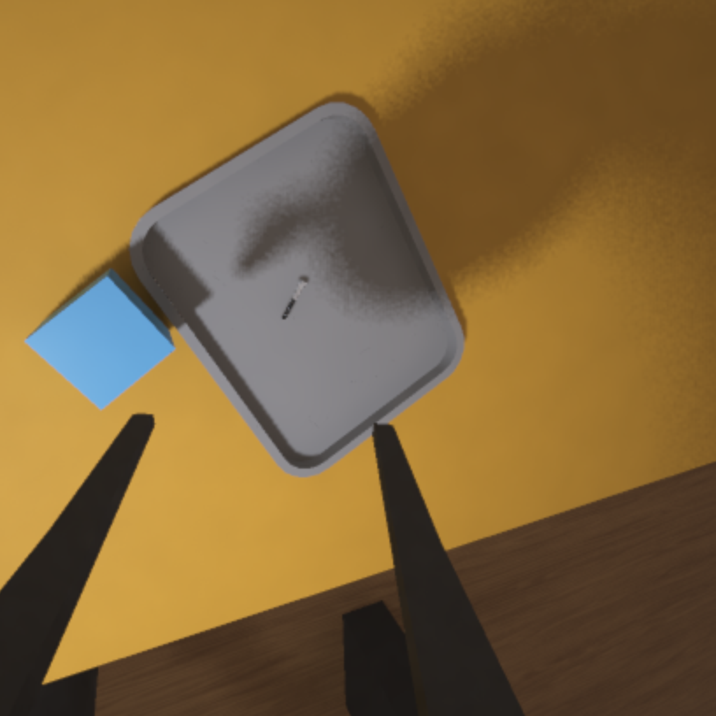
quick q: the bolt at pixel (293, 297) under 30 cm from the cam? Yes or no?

Yes

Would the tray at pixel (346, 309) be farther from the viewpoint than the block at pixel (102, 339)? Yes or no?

Yes

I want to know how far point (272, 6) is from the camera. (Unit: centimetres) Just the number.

21

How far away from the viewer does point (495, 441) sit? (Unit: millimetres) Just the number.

342

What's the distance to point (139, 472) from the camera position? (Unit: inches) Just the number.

9

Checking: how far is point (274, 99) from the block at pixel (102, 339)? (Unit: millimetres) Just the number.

138

